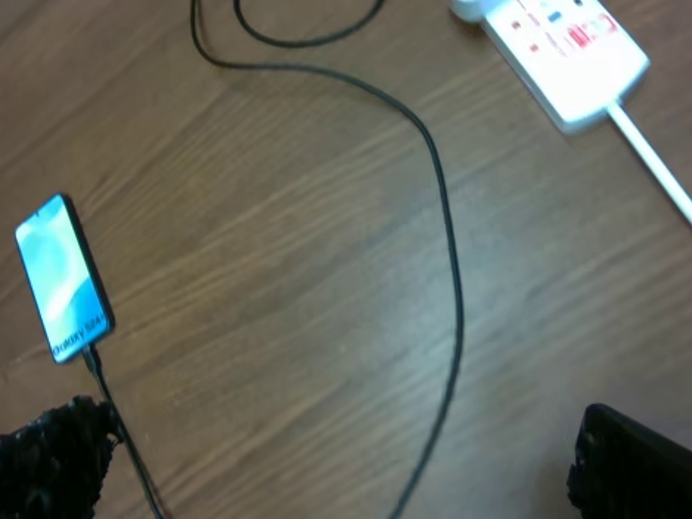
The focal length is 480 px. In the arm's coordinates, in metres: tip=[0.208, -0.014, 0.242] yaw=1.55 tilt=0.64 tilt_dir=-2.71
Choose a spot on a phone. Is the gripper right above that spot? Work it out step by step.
Phone: pixel (71, 300)
Going straight down, the gripper lands at: (461, 350)
Gap right in the image ≈ -0.359 m
Gap up in the image ≈ 0.038 m
Image right, in the arm's axes = (cos(yaw), sin(yaw)) = (cos(1.55), sin(1.55)) = (0.021, 1.000)
Image up, in the arm's axes = (-sin(yaw), cos(yaw)) = (-1.000, 0.021)
Move = gap right * image right + gap up * image up = -0.359 * (0.021, 1.000) + 0.038 * (-1.000, 0.021) = (-0.046, -0.358) m
Goal = tip + move = (0.208, -0.014) + (-0.046, -0.358) = (0.162, -0.372) m
Distance to move = sqrt((-0.046)^2 + (-0.358)^2) = 0.361 m
Lined up (within 0.02 m)? 0.361 >= 0.02, so no
